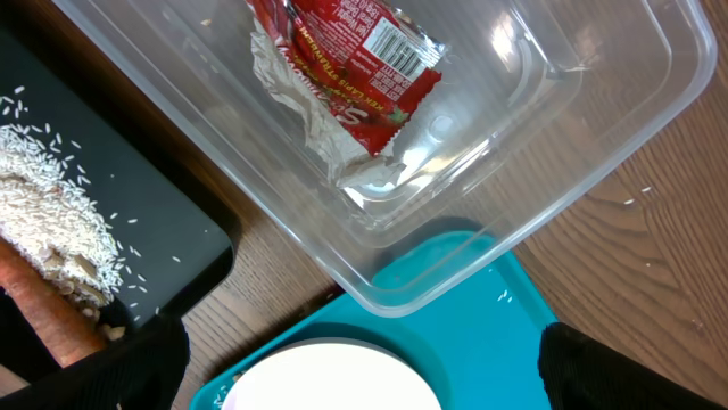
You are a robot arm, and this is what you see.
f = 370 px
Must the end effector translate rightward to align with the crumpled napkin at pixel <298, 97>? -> No.
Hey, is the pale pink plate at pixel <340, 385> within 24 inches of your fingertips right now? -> Yes.
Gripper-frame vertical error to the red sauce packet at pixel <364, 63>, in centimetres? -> 5.5 centimetres up.
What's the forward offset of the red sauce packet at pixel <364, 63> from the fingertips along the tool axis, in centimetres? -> 12.6 centimetres.
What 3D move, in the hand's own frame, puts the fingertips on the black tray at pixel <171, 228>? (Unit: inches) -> 5.6 inches to the left / 2.4 inches down / 6.4 inches forward.
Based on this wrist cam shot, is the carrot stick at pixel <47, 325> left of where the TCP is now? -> Yes.
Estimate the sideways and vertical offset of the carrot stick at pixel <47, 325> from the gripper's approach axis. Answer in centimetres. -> 22.3 centimetres to the left / 11.6 centimetres down.
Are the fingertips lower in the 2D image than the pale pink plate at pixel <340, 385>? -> No.
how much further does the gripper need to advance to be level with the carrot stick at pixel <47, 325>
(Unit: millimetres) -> 123 millimetres.
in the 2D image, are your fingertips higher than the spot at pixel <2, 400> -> Yes.
